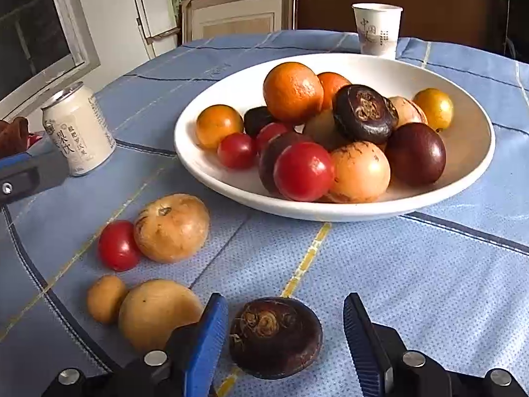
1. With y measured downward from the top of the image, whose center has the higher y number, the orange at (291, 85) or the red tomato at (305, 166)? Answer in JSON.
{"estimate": "the red tomato"}
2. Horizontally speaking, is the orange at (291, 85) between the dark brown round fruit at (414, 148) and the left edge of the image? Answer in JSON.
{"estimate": "yes"}
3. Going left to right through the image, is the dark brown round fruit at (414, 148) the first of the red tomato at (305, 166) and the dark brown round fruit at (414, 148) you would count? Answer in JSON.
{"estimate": "no"}
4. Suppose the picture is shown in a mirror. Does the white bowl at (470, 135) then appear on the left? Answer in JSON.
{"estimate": "yes"}
